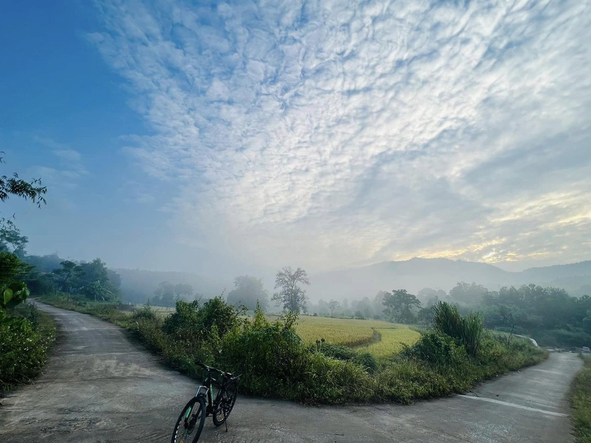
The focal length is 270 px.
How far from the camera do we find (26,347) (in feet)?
26.5

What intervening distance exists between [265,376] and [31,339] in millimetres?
7983

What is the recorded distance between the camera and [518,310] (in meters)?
58.7

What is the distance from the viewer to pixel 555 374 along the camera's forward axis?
1514 centimetres

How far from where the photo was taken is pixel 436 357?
11.3 m

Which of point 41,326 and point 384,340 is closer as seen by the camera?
point 41,326

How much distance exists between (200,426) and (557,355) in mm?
44365

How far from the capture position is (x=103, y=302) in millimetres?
47404

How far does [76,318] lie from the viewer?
22978 mm

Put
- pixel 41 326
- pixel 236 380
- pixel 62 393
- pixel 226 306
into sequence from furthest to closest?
1. pixel 41 326
2. pixel 226 306
3. pixel 62 393
4. pixel 236 380

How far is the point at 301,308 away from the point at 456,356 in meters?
63.8

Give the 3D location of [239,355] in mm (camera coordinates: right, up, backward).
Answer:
(-1679, -4078, -8039)

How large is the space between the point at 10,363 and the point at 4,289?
159 inches

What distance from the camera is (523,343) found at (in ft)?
95.2

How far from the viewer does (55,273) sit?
5451 centimetres

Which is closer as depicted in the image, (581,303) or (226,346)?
(226,346)

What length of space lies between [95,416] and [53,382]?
344 centimetres

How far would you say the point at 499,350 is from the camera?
51.7ft

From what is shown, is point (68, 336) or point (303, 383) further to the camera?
point (68, 336)

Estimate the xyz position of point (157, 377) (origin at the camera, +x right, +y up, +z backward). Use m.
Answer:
(-4.19, -4.80, -8.17)

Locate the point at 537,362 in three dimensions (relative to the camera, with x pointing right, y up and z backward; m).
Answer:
(19.30, -11.36, -20.74)

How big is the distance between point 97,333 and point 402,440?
17443 mm

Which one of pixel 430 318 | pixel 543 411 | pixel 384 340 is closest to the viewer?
pixel 543 411
